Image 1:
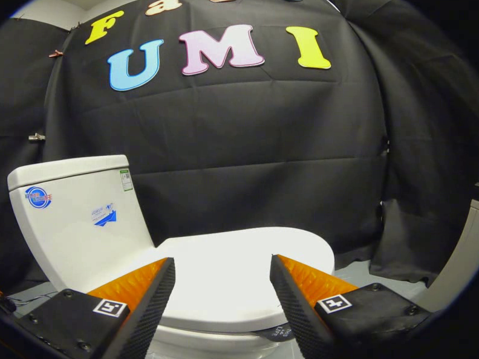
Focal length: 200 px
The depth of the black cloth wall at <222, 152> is 29.6 in.
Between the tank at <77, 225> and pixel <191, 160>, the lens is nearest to the tank at <77, 225>.
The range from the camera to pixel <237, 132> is 29.1 in.
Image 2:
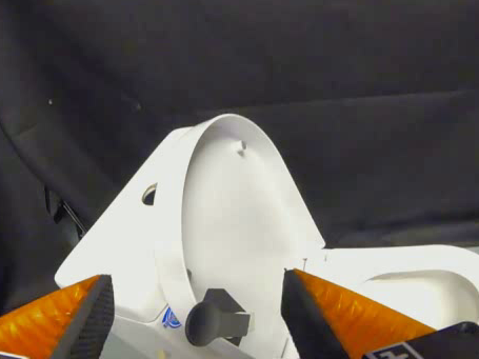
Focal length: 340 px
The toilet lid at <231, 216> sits 17.8 in from the camera.
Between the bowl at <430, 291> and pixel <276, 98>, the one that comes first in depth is the bowl at <430, 291>.
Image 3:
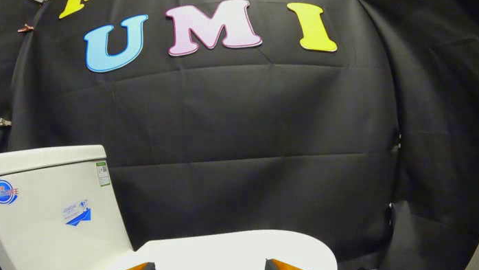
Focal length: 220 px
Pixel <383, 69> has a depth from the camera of 32.2 in.
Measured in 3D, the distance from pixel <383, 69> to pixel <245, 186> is 33.3 in.
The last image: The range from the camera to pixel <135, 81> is 29.9 in.
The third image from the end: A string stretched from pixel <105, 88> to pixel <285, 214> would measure 41.7 in.
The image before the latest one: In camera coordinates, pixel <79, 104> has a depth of 31.9 in.
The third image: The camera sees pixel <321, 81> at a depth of 31.2 in.
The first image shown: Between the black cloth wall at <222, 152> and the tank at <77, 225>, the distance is 22.6 in.
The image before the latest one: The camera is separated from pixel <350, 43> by 24.5 in.
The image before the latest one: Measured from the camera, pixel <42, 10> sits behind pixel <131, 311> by 12.6 in.
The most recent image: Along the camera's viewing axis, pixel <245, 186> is 29.7 in out.
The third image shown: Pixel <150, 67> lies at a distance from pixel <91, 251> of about 28.2 in.
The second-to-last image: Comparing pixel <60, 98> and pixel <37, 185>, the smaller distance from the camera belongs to pixel <60, 98>.
